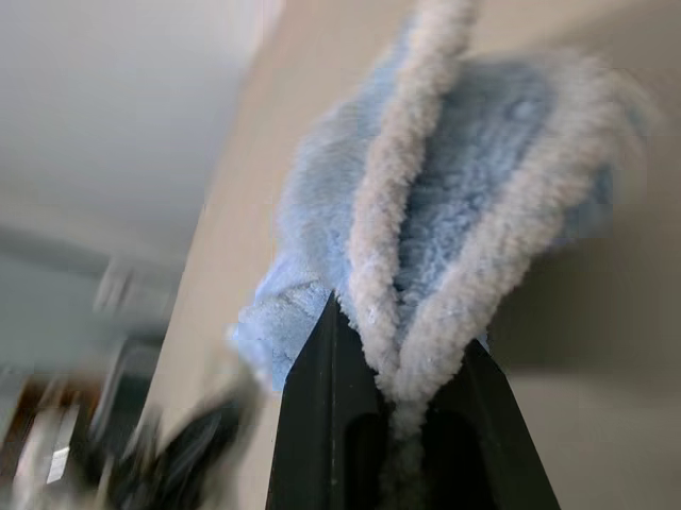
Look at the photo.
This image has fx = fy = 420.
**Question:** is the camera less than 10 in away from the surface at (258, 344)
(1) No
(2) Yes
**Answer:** (2) Yes

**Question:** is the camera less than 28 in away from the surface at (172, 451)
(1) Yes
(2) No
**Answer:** (1) Yes

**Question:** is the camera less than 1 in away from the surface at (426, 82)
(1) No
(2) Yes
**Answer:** (1) No

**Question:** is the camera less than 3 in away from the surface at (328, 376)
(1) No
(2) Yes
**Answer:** (2) Yes

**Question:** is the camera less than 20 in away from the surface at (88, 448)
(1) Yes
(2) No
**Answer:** (1) Yes

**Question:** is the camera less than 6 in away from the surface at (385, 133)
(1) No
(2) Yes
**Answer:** (2) Yes

